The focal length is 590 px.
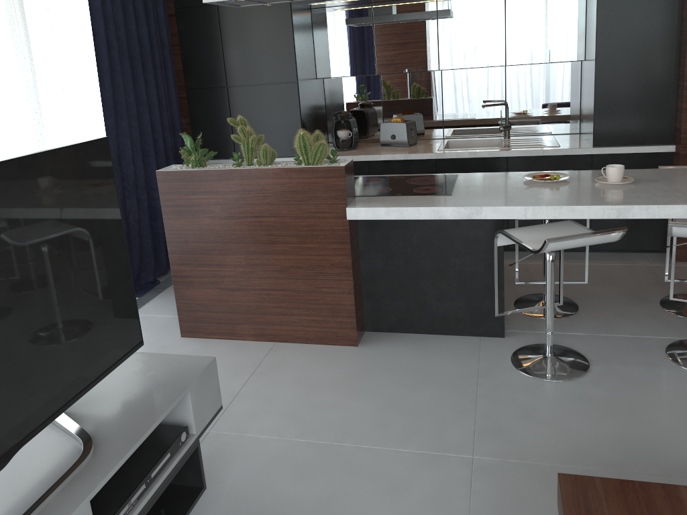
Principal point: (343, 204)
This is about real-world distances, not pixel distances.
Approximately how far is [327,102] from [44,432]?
12.4ft

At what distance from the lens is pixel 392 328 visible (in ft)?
10.6

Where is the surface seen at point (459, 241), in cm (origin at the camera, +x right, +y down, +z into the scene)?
(59, 18, 301)

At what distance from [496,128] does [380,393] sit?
9.14 ft

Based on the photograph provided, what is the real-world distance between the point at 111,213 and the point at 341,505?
4.05ft

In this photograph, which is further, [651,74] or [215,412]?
[651,74]

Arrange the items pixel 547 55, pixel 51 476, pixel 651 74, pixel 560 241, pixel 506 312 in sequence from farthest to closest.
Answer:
pixel 547 55 > pixel 651 74 > pixel 506 312 > pixel 560 241 > pixel 51 476

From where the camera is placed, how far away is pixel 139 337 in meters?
1.97

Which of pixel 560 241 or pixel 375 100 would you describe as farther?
pixel 375 100

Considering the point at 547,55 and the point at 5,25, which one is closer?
the point at 5,25

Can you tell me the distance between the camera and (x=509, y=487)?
204 cm

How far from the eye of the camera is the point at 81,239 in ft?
5.57

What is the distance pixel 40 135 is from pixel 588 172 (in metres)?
3.03

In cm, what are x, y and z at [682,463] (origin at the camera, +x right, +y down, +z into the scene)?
(119, 91, 208)

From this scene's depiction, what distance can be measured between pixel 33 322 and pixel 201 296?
5.75ft

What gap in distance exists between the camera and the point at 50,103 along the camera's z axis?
11.1 ft

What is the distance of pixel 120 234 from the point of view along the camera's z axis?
1872mm

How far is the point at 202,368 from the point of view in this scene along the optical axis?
1.97 meters

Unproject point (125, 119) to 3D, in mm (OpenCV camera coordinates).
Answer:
(-1458, -567, 3956)

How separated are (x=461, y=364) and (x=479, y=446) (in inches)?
24.4

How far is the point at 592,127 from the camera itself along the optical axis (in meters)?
4.03

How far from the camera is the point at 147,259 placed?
13.9 ft

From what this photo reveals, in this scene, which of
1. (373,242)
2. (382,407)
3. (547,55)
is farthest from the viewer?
(547,55)
